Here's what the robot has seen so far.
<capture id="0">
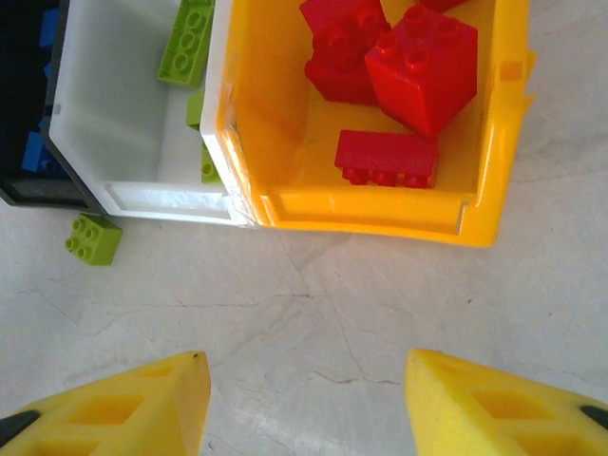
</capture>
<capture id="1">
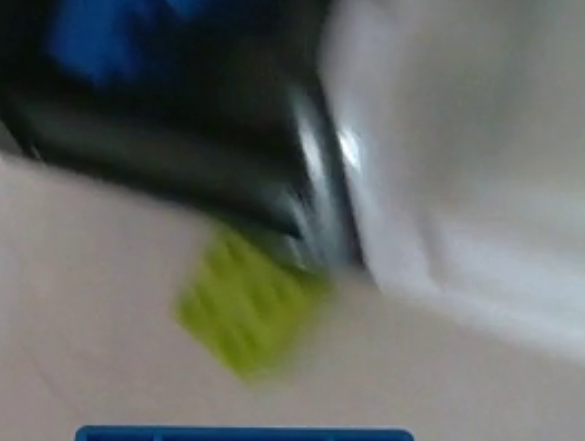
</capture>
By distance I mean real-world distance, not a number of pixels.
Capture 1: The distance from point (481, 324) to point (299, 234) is 5.4 cm.
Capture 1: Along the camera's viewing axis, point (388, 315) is 23.3 cm out.
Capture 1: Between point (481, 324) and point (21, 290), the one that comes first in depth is point (481, 324).
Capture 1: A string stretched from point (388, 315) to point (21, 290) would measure 13.2 cm.
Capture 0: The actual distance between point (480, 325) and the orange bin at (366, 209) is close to 8.5 cm.
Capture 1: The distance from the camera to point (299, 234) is 20.5 cm.
